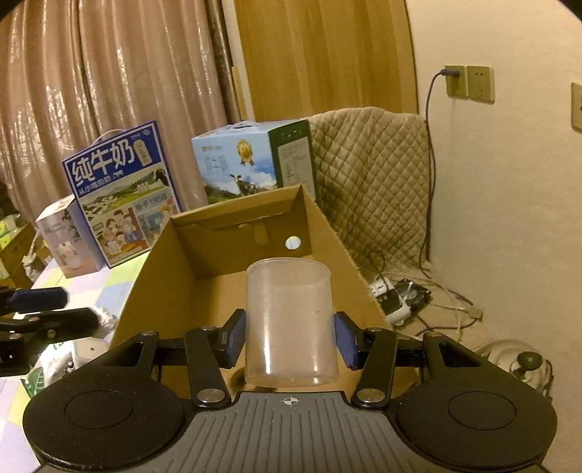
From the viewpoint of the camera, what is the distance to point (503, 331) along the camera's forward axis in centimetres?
55.0

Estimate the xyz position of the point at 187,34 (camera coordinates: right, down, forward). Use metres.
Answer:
(-0.550, -1.165, 1.031)

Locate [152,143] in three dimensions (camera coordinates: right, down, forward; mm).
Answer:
(-288, -226, 486)

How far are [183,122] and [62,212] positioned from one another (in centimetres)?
104.2

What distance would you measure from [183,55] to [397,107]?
116.9 cm

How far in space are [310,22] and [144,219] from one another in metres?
0.65

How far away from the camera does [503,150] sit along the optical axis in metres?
0.44

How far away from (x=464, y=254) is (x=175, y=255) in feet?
2.47

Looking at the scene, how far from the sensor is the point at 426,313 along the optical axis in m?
0.69

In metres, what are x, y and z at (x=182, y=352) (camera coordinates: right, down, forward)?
(-0.037, 0.035, 0.084)

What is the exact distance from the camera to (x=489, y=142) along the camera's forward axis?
0.48 meters

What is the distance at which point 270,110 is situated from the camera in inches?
25.12

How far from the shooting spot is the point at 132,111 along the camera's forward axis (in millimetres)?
1180

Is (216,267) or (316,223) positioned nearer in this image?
(316,223)

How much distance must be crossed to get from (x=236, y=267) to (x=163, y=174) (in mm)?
277

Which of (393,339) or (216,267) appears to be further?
(216,267)

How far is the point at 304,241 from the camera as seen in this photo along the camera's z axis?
452mm

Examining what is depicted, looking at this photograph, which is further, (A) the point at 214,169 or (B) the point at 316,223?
(A) the point at 214,169

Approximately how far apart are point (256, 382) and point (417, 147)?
0.80 meters

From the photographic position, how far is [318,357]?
0.11m

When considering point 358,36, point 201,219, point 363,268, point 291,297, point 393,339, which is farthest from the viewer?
point 363,268

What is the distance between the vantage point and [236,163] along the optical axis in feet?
1.79

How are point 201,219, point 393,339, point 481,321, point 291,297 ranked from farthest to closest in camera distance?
point 481,321, point 201,219, point 291,297, point 393,339
